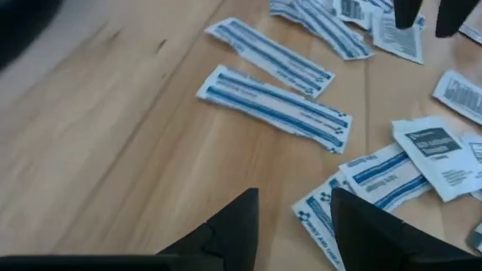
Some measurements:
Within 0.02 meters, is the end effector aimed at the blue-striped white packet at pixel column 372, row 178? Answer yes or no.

no

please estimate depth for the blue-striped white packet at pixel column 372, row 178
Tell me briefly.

Roughly 0.143 meters from the viewpoint.

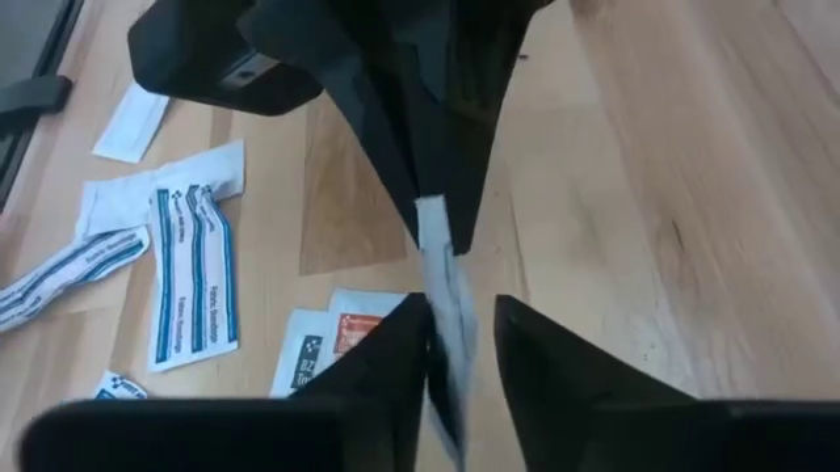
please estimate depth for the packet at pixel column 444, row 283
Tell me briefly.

Roughly 0.092 meters from the viewpoint.

